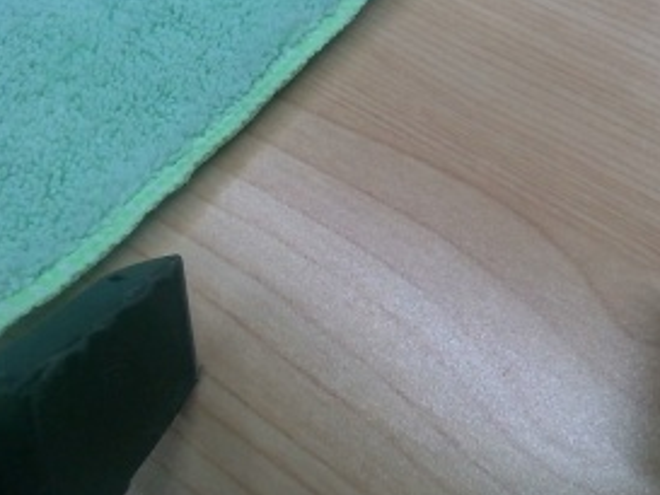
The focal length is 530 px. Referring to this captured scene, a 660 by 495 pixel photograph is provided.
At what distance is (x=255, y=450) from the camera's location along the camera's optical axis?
0.308ft

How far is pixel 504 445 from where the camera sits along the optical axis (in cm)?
8.8

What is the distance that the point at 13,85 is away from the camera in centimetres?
13.6

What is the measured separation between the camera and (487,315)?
0.321 ft

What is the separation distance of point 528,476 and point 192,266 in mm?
74

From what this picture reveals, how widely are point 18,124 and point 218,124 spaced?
4.6 centimetres

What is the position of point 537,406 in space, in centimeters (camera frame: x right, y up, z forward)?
(3.7, -2.9, 9.0)

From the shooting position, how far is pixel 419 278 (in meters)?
0.103

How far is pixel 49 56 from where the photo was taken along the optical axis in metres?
0.139

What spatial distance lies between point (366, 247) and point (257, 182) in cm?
2.9

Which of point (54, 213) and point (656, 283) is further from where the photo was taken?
point (54, 213)

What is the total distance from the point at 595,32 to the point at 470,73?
35 mm

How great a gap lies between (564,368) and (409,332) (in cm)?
2.9

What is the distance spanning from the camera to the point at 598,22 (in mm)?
125

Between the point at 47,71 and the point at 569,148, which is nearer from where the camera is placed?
the point at 569,148

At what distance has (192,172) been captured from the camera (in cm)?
12.0

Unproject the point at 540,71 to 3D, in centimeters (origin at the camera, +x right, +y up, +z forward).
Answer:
(5.1, 4.3, 12.1)

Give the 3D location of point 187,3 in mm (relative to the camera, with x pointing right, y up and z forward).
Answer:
(-37, 64, 142)

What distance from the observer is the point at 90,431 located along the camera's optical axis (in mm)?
66

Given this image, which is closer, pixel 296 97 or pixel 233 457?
pixel 233 457
